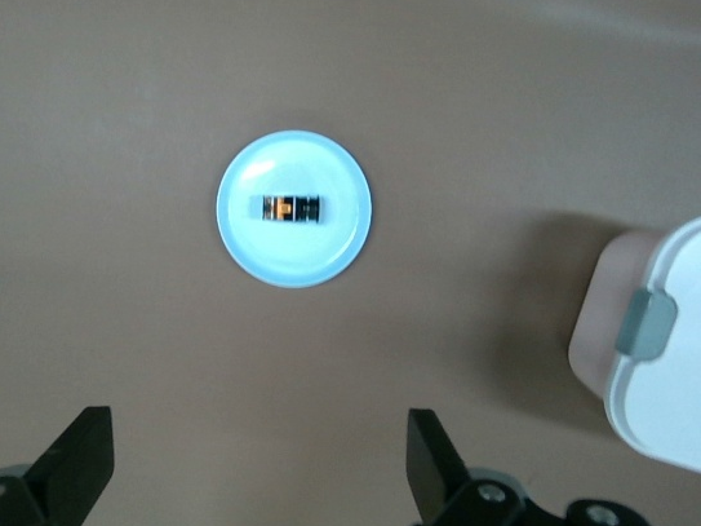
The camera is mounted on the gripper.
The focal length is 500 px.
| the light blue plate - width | 18.4 centimetres |
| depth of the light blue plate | 60.4 centimetres |
